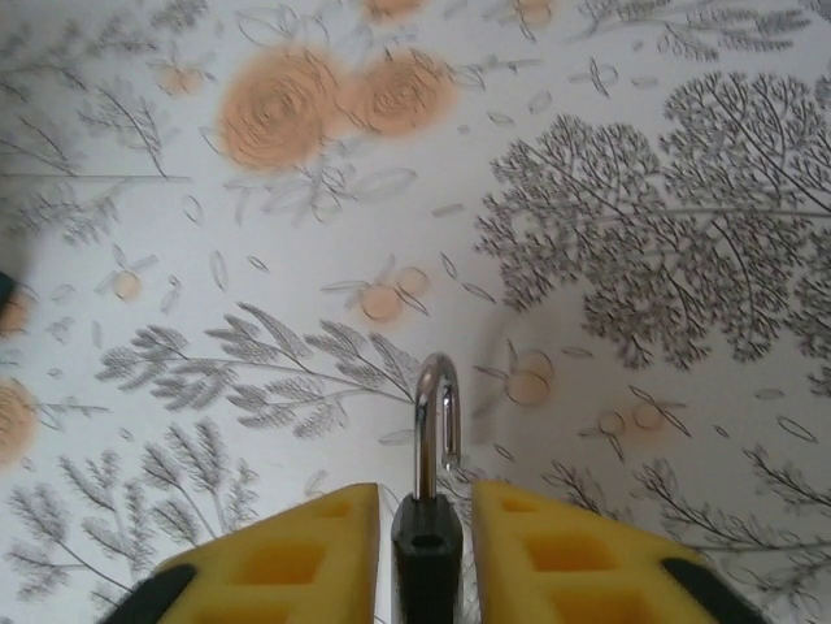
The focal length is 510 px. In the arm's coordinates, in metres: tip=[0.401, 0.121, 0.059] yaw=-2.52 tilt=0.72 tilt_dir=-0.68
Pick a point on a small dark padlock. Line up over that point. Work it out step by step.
Small dark padlock: pixel (429, 538)
Spot straight below the gripper: (425, 505)
Gap right in the picture ≈ 0.001 m
Gap up in the picture ≈ -0.006 m
Picture right, in the arm's axes = (cos(yaw), sin(yaw)) = (cos(-2.52), sin(-2.52)) = (-0.813, -0.582)
Picture up, in the arm's axes = (-sin(yaw), cos(yaw)) = (0.582, -0.813)
Move = gap right × picture right + gap up × picture up = 0.001 × (-0.813, -0.582) + (-0.006) × (0.582, -0.813) = (-0.004, 0.004) m
Goal = tip + move = (0.401, 0.121) + (-0.004, 0.004) = (0.397, 0.125) m
Length of the move = √((-0.004)² + 0.004²) = 0.006 m
Lined up before the move (within 0.02 m)? 0.006 < 0.02, so yes
